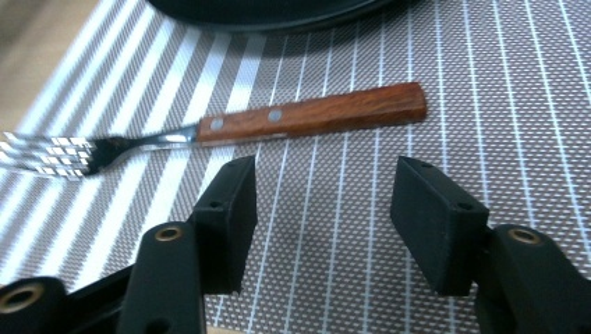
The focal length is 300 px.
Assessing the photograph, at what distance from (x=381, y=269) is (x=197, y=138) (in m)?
0.10

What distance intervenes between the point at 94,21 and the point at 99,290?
9.32 inches

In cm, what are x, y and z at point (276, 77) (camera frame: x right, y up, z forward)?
(-0.9, 4.6, 15.5)

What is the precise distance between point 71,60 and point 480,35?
249 mm

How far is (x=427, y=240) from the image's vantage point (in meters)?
0.07

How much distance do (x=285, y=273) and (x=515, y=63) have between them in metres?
0.13

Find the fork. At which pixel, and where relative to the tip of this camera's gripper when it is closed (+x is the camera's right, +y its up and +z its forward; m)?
(266, 124), offset (-0.021, 0.025, 0.019)

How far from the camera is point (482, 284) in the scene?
67 millimetres

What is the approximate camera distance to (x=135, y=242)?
130 mm

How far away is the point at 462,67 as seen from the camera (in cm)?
13.2

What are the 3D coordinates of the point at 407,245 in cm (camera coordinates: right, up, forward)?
(3.4, -2.4, 9.2)

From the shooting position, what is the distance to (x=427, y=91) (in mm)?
131

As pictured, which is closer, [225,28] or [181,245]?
[181,245]

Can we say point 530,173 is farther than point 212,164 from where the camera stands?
No

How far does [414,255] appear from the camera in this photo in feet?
0.27

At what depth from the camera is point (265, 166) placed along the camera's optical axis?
133mm

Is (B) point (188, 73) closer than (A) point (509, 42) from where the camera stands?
No

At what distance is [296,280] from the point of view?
0.356ft
